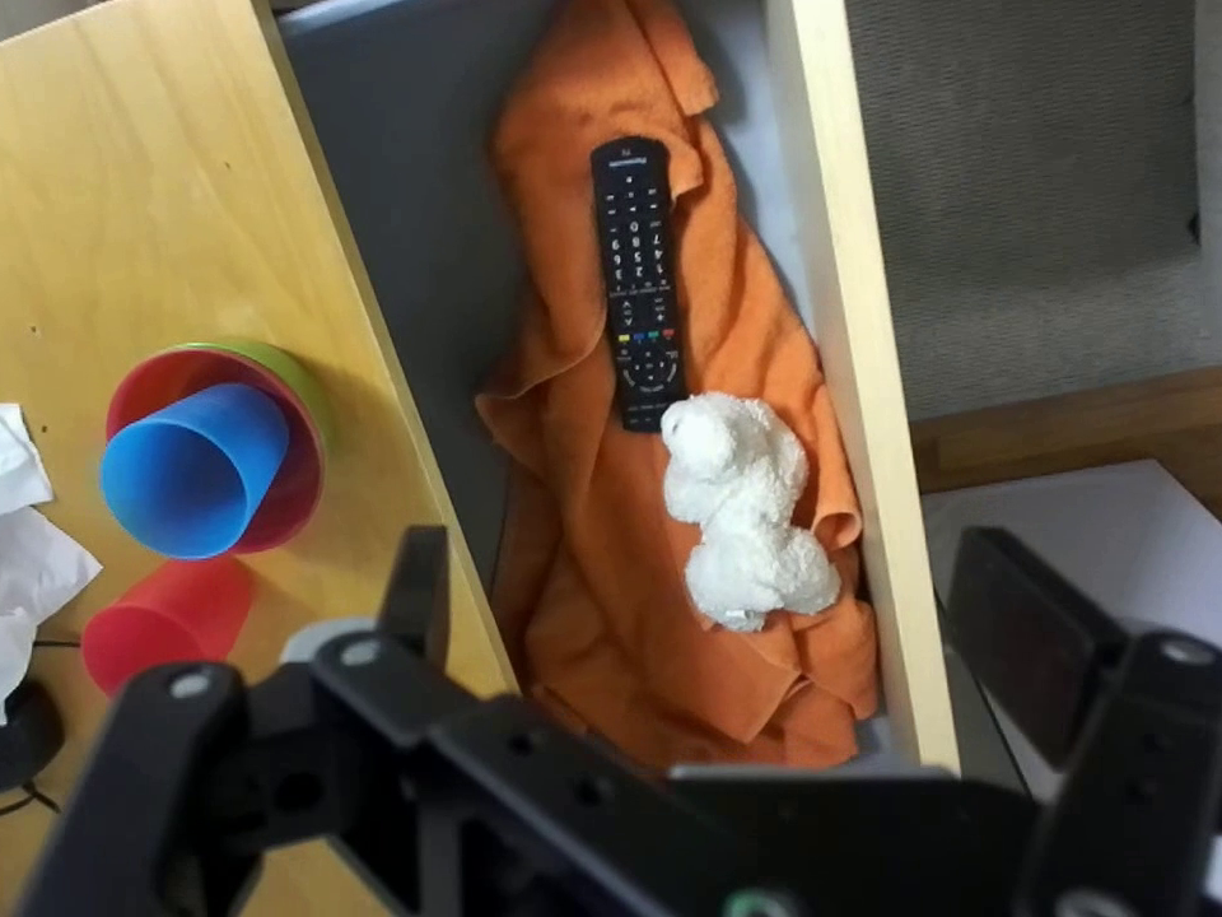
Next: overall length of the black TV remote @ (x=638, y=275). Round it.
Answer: 21cm
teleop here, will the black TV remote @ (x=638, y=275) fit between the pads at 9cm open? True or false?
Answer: true
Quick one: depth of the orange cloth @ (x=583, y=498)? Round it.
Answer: 73cm
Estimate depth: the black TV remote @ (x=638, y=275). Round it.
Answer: 66cm
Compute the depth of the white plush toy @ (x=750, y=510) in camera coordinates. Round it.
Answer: 65cm
